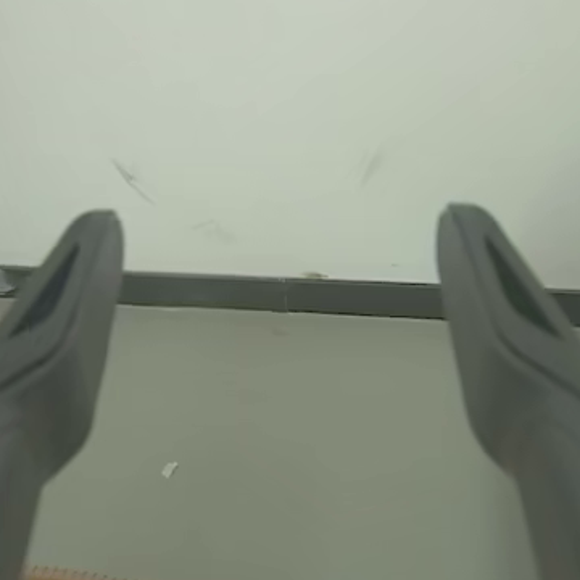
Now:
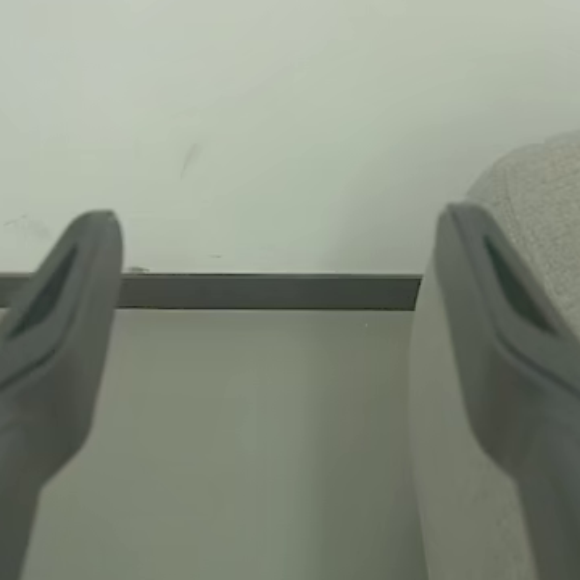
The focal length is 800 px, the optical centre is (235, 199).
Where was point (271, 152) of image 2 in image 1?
[456, 163]
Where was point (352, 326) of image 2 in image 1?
hidden
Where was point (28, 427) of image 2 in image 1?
on the gripper
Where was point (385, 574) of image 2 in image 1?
out of view
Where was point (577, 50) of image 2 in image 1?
out of view
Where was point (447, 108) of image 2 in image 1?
out of view
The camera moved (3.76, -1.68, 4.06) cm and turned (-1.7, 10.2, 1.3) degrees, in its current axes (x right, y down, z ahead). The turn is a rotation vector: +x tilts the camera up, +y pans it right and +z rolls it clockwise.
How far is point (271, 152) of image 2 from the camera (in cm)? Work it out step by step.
In image 1: (456, 163)
Lens distortion: small
Corrected for the turn = (456, 163) rotated by (1.7, -10.2, -1.3) degrees = (308, 137)
Parallax in x = 308 − 271 = 37 px
Pixels from centre = 308 − 235 = 73 px
Depth = (focal length × move right − pixels from centre × move ahead) / parallax = (800 × 3.76 − 73 × 4.06) / 37 = (3008 − 296.38) / 37 = 2711.62 / 37 = 73.3 cm
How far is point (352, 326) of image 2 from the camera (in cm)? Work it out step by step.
In image 1: hidden, so can't triangulate
Depth by eye ≈ 81.5 cm
